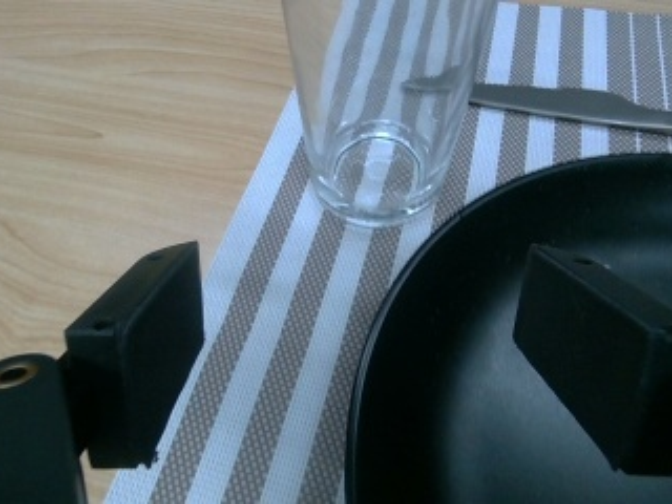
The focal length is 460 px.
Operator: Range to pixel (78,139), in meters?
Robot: 0.227 m
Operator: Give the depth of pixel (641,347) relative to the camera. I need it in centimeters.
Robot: 6.9 cm
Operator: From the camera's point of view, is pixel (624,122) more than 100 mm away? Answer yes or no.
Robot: yes
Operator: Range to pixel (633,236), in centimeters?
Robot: 17.2 cm
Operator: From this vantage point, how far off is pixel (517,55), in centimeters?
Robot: 24.0 cm
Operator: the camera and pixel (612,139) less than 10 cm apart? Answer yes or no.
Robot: no
